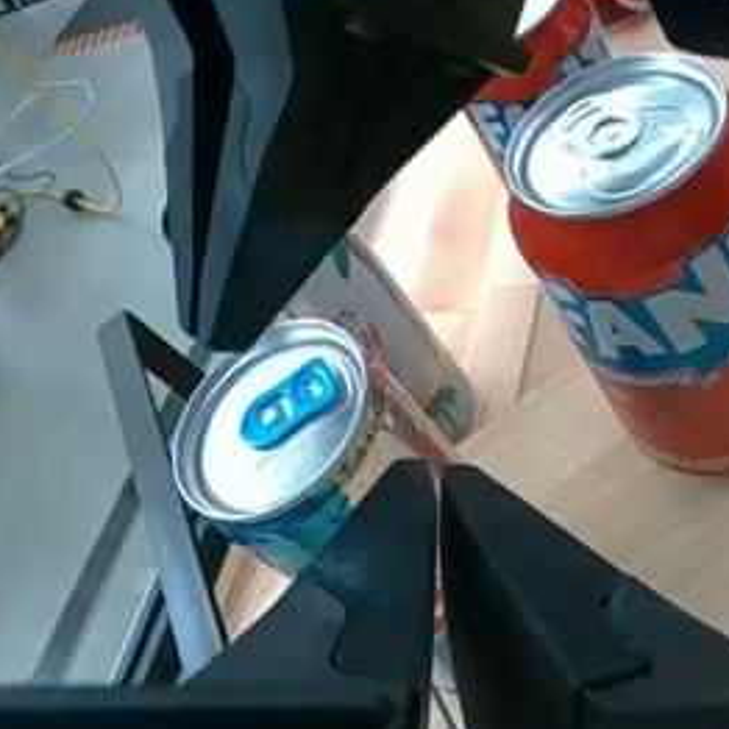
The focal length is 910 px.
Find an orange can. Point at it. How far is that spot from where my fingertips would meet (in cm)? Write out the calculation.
Where the fingertips would meet: pixel (436, 500), depth ≈ 11.0 cm
Orange can: pixel (652, 223), depth ≈ 20.2 cm
Forward = object depth - fingertip depth = 20.2 - 11.0 = 9.2 cm
Right of the fingertips ≈ 5.7 cm
Down from the fingertips ≈ -4.6 cm
Straight-line distance = √(forward² + right² + down²) = √(9.2² + 5.7² + (-4.6)²) = 11.8 cm
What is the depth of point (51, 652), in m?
1.659
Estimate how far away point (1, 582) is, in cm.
184.9
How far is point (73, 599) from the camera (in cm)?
171.2
